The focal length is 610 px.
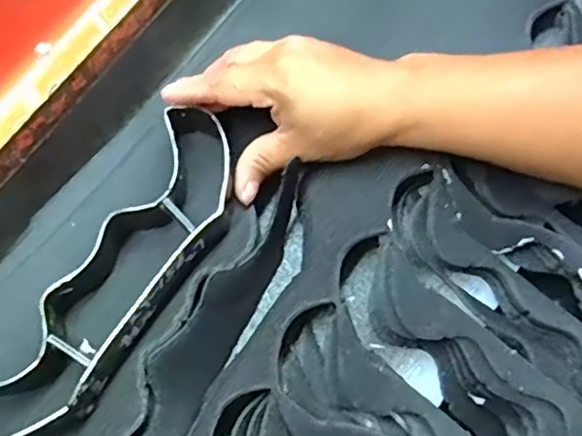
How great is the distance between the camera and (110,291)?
37.6 centimetres

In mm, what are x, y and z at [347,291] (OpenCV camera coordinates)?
(37, 48, 394)

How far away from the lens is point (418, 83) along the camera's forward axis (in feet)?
1.159

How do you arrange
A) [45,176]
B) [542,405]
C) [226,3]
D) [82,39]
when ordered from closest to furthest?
[542,405]
[82,39]
[45,176]
[226,3]

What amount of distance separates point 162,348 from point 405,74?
213 millimetres

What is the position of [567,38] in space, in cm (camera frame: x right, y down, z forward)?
(19.8, -12.8, 43.5)

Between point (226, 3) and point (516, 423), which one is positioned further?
point (226, 3)

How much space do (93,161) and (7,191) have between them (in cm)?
6.2

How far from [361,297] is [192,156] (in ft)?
0.480

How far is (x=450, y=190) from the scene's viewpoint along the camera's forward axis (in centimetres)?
38.6

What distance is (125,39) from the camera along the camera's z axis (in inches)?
15.19

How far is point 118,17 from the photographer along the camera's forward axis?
0.376m

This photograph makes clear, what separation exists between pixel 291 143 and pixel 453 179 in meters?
0.106

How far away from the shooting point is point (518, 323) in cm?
37.2

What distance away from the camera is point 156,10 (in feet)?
1.302

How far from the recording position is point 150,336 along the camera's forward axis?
363 mm

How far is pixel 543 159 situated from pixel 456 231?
0.066 m

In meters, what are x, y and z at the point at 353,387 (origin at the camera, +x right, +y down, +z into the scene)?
(0.036, 0.097, 0.349)

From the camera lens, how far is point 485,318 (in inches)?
14.54

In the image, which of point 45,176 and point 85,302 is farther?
point 45,176

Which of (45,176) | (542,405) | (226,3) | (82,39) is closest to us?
(542,405)

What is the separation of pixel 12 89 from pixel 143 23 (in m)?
0.093
